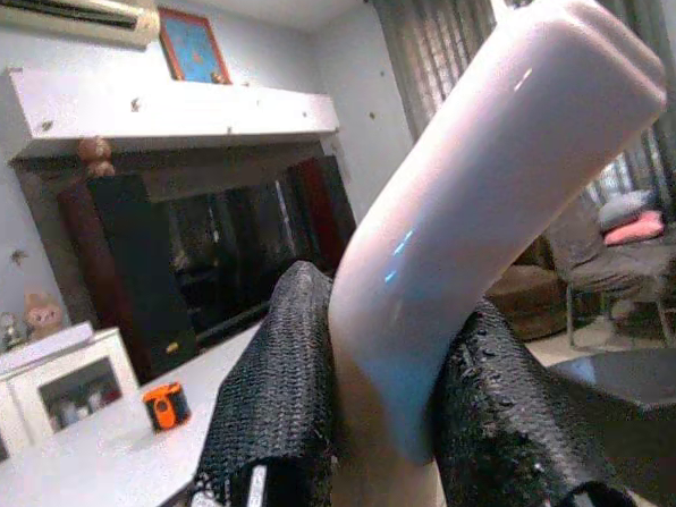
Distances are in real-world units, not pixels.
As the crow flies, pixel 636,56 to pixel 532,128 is 1.8 cm.
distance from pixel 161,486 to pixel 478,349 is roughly 76.8 cm
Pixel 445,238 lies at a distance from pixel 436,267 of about 0.4 cm.
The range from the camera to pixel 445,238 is 6.5 cm.
